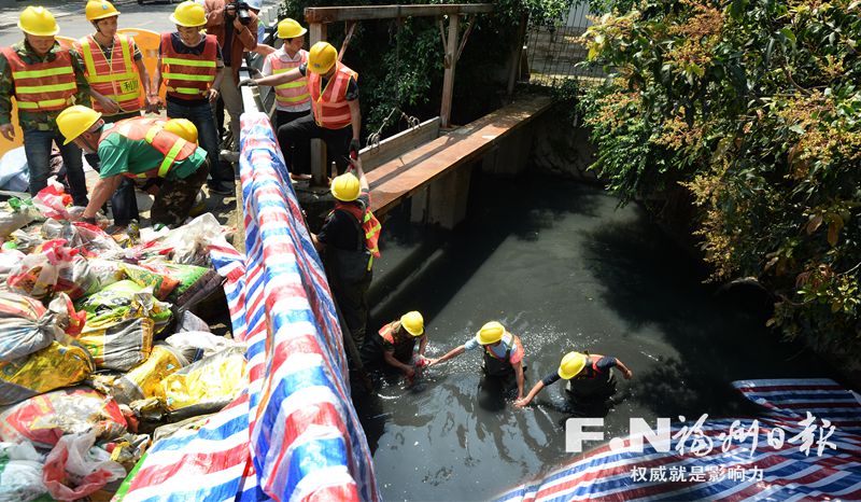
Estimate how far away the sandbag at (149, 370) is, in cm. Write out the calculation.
Edge pixels: (118, 403), (177, 349)
Physical size ~ 40.0 cm
Size in pixels = sqrt((177 - 118)**2 + (403 - 349)**2) = 80 px
Focal length ~ 560 px
Distance = focal length * physical size / size in pixels = 560 * 40.0 / 80 = 280.0 cm
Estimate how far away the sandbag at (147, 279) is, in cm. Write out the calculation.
Edge pixels: (123, 263), (175, 289)
Physical size ~ 34.8 cm
Size in pixels = sqrt((175 - 123)**2 + (289 - 263)**2) = 58 px
Distance = focal length * physical size / size in pixels = 560 * 34.8 / 58 = 336.0 cm
